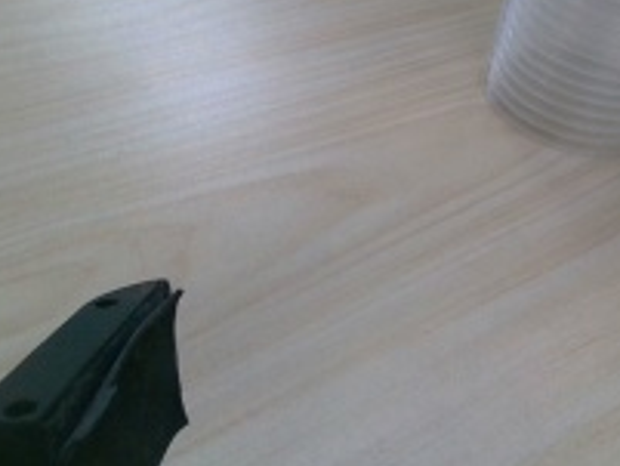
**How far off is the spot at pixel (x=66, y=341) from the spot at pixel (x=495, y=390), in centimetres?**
Somewhere around 12.0 cm.

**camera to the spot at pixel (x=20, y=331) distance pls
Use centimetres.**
Its depth is about 17.3 cm.

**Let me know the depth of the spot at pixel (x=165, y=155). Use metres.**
The spot at pixel (x=165, y=155) sits about 0.220 m away.

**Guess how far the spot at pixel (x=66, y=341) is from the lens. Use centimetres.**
Close to 7.9 cm.

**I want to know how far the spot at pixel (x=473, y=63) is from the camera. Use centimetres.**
Its depth is about 26.8 cm.

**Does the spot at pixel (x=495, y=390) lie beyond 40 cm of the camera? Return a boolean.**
false

